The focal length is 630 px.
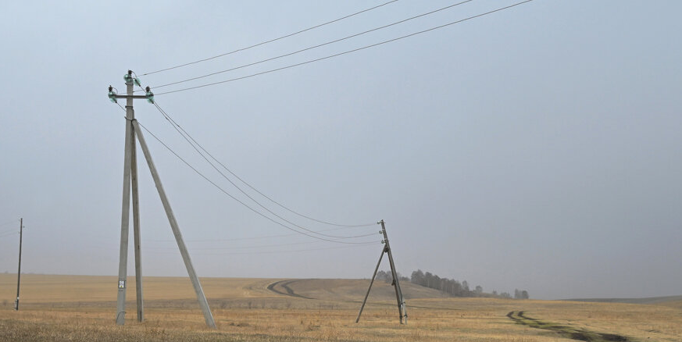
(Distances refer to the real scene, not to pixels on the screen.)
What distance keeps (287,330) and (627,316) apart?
4708 cm

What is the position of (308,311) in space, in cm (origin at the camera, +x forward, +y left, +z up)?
(6023, 307, -1363)

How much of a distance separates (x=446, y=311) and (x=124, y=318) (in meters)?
47.9

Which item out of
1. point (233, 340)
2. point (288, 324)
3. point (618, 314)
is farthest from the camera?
point (618, 314)

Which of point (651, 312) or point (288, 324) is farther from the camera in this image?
point (651, 312)

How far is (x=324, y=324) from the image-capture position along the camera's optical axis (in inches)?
1503

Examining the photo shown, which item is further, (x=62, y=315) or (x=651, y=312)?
(x=651, y=312)

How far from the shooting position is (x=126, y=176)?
108 ft

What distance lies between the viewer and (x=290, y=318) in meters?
44.8

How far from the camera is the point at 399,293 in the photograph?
1774 inches

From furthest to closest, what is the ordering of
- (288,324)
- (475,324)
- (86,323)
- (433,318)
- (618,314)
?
(618,314), (433,318), (475,324), (288,324), (86,323)

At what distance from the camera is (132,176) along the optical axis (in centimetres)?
3275

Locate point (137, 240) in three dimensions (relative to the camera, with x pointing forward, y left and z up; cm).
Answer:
(3452, 1115, -381)

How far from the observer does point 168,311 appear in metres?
51.1

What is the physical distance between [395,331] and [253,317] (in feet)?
48.5

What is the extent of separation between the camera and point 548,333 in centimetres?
3697

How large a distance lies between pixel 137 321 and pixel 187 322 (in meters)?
2.62

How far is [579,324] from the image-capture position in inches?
1987

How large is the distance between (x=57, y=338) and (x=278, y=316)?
94.7ft

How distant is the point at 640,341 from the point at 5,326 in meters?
30.2

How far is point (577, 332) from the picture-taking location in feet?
134

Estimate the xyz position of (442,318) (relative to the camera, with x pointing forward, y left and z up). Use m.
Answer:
(55.50, -9.08, -13.17)
